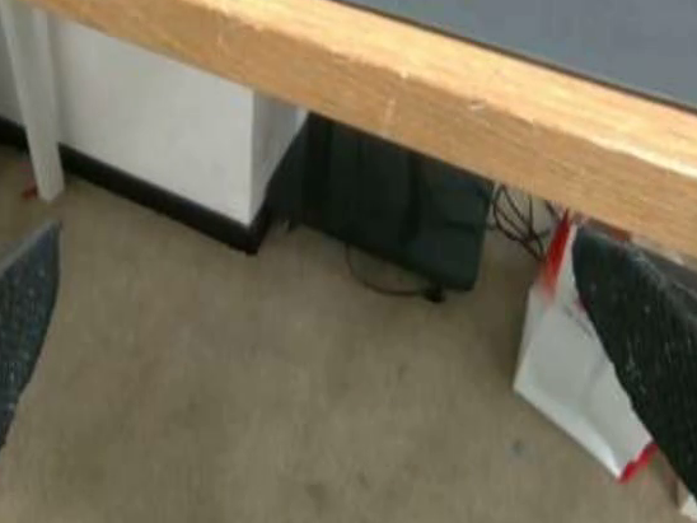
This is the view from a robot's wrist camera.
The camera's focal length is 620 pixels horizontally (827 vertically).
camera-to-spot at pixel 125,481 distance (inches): 39
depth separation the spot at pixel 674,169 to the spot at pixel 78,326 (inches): 36
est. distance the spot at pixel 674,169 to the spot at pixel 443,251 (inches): 41
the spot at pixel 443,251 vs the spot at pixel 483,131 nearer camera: spot at pixel 483,131
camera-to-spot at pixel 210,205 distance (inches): 49
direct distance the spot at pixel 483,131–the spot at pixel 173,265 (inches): 43
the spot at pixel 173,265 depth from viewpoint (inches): 48
